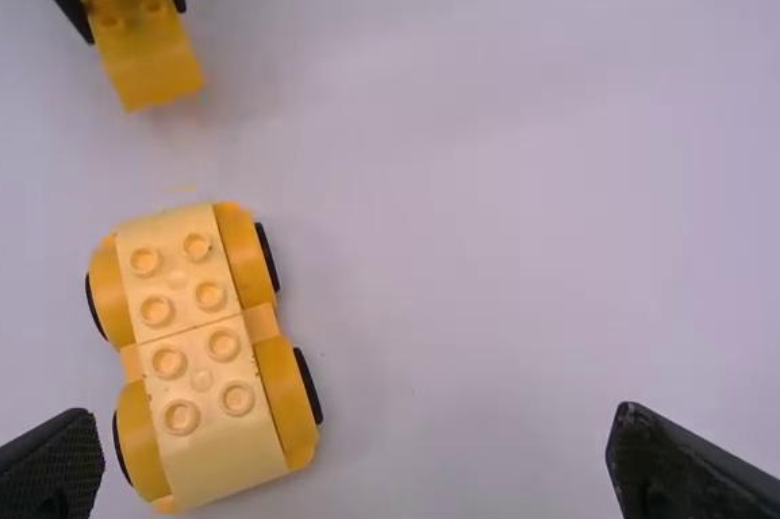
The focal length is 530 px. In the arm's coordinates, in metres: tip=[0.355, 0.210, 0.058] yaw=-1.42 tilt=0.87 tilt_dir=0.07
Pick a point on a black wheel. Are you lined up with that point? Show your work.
Black wheel: pixel (298, 353)
Going straight down, the gripper lands at: (328, 452)
Error right in the image ≈ -0.012 m
Error up in the image ≈ 0.030 m
Image right, in the arm's axes = (cos(yaw), sin(yaw)) = (cos(-1.42), sin(-1.42)) = (0.150, -0.989)
Image up, in the arm's axes = (-sin(yaw), cos(yaw)) = (0.989, 0.150)
Move = error right * image right + error up * image up = -0.012 * (0.150, -0.989) + 0.030 * (0.989, 0.150) = (0.028, 0.016) m
New position = tip + move = (0.355, 0.210) + (0.028, 0.016) = (0.383, 0.226) m
Length of the move = sqrt(0.028^2 + 0.016^2) = 0.032 m
Lined up (within 0.02 m)? 0.032 >= 0.02, so no
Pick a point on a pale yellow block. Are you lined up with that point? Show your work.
Pale yellow block: pixel (177, 281)
Going straight down, the gripper lands at: (328, 452)
Error right in the image ≈ -0.047 m
Error up in the image ≈ 0.048 m
Image right, in the arm's axes = (cos(yaw), sin(yaw)) = (cos(-1.42), sin(-1.42)) = (0.150, -0.989)
Image up, in the arm's axes = (-sin(yaw), cos(yaw)) = (0.989, 0.150)
Move = error right * image right + error up * image up = -0.047 * (0.150, -0.989) + 0.048 * (0.989, 0.150) = (0.040, 0.054) m
New position = tip + move = (0.355, 0.210) + (0.040, 0.054) = (0.395, 0.264) m
Length of the move = sqrt(0.040^2 + 0.054^2) = 0.067 m
Lined up (within 0.02 m)? 0.067 >= 0.02, so no
